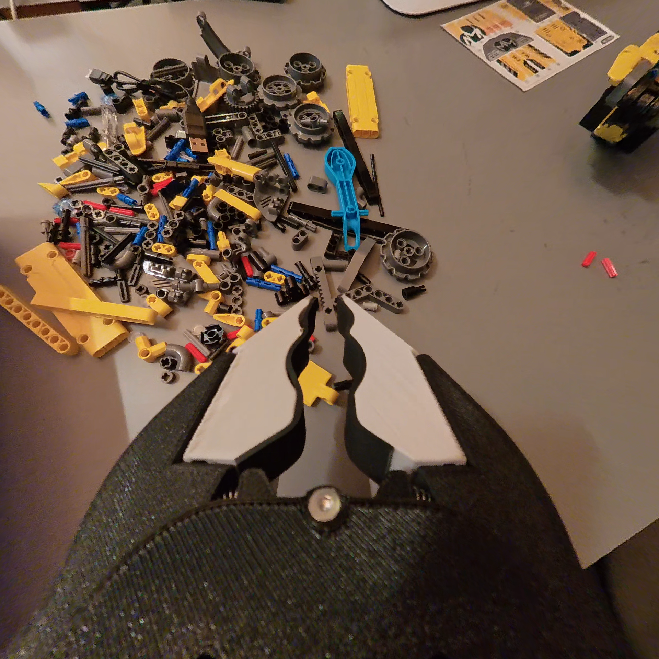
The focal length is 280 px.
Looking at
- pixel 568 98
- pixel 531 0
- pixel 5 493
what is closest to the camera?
pixel 5 493

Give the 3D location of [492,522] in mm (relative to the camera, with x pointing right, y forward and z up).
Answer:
(31, 53, -37)

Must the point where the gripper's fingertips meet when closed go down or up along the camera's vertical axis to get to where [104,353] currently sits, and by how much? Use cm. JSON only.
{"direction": "down", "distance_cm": 2.9}

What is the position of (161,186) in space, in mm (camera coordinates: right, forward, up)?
(-125, 205, 106)

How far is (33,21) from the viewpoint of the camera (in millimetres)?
262

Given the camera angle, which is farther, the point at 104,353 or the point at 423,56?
the point at 423,56

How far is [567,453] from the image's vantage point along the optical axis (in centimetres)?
17.6

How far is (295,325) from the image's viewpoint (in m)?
0.111

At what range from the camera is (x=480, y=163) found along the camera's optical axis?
0.823 ft

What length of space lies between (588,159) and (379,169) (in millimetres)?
206

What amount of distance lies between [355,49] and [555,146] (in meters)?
0.224

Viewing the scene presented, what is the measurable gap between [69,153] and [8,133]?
0.203 ft

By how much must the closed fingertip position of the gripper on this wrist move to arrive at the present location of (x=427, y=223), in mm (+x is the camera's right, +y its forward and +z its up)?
(80, 72, 71)

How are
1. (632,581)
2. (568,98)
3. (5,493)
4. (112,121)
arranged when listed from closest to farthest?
(5,493) < (632,581) < (112,121) < (568,98)

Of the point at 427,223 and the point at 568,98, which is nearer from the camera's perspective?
the point at 427,223

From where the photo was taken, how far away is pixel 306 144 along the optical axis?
0.242 m

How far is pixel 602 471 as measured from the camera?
17.4cm

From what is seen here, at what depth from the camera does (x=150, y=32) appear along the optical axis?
0.888 ft

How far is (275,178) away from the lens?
21.0 centimetres

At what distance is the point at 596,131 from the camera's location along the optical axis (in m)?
0.263

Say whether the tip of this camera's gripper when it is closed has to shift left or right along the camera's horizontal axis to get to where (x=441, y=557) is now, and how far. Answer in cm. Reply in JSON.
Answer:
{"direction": "right", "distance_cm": 1.8}

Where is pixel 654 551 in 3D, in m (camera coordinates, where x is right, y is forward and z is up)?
(0.202, 0.172, -0.138)

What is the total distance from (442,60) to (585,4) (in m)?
0.251

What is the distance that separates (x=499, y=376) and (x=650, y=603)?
0.150m

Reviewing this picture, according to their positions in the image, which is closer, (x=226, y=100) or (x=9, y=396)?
(x=9, y=396)

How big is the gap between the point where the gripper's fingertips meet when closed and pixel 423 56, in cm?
32.6

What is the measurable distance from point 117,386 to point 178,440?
13.4 centimetres
